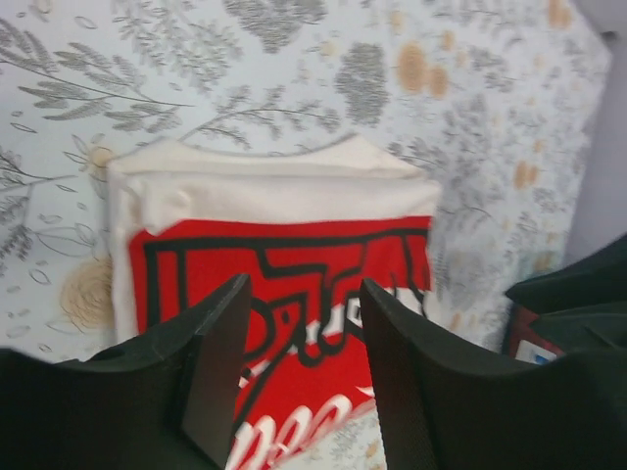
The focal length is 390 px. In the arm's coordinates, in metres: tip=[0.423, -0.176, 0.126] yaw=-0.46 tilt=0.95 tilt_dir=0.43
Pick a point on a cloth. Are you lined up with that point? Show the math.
Cloth: at (325, 220)
Spot straight below the gripper: (199, 247)
Gap right in the picture ~ 0.093 m
Gap up in the picture ~ 0.007 m
Picture right, in the arm's axes = (cos(yaw), sin(yaw)) = (cos(-0.46), sin(-0.46)) = (0.896, -0.444)
Picture up, in the arm's axes = (-sin(yaw), cos(yaw)) = (0.444, 0.896)
Move = gap right * picture right + gap up * picture up = 0.093 * (0.896, -0.444) + 0.007 * (0.444, 0.896) = (0.086, -0.035) m
Target = tip + move = (0.423, -0.176) + (0.086, -0.035) = (0.509, -0.211) m
Length of the move = sqrt(0.086**2 + (-0.035)**2) = 0.093 m
Lined up (within 0.02 m)? 0.093 >= 0.02, so no
